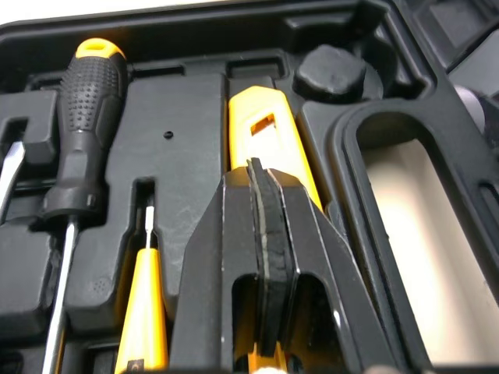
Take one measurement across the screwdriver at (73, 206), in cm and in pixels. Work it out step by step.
True size ≈ 1.9 cm
Edges: (44, 201), (102, 211)
Size in the image = √((102 − 44)² + (211 − 201)²) = 59 px
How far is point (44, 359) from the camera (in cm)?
8.3
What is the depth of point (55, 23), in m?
0.131
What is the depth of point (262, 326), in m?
0.061
